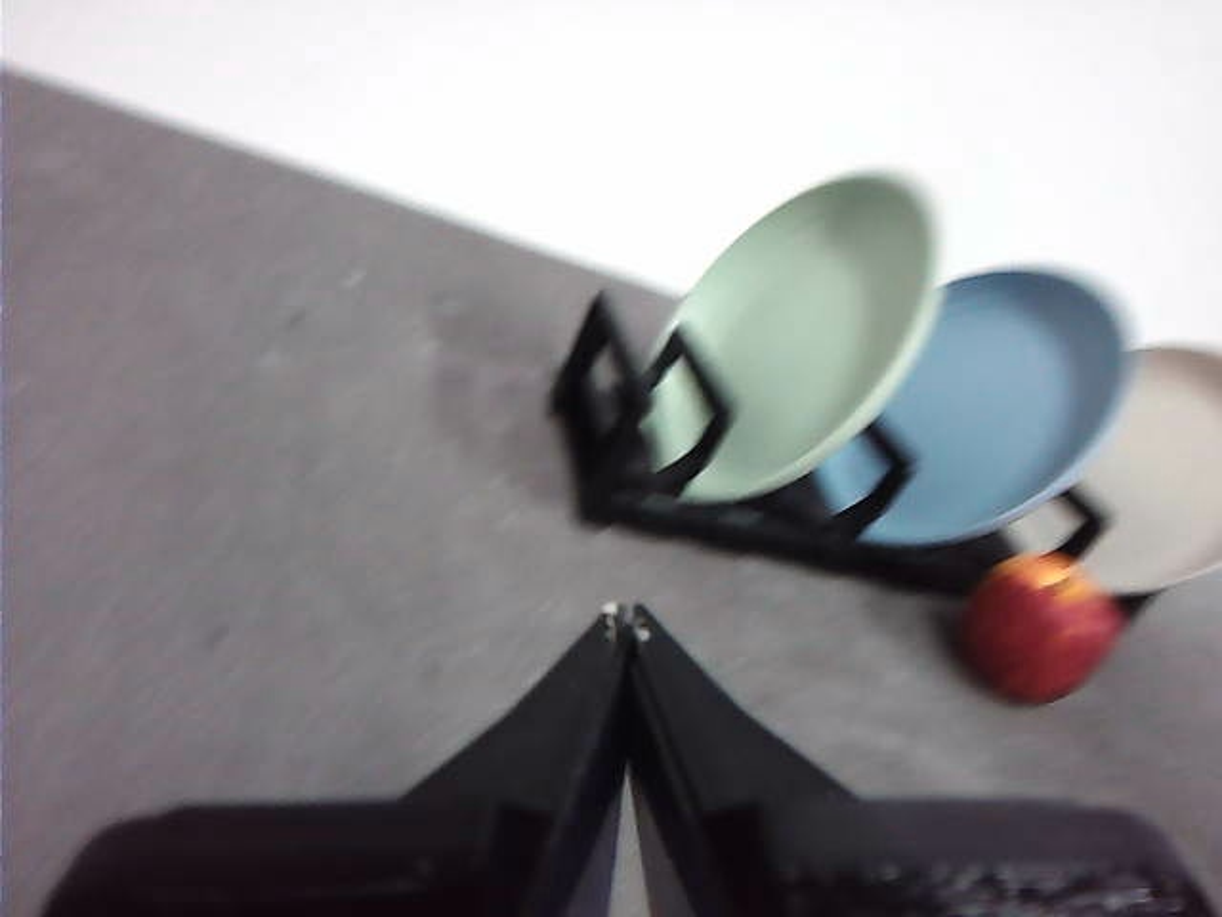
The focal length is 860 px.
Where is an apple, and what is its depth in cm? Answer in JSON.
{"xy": [1041, 625], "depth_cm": 42.8}
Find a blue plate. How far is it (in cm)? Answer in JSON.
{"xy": [1007, 400], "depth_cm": 51.3}
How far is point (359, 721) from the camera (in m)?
0.282
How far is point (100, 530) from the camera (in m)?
0.304
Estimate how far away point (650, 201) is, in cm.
77.4
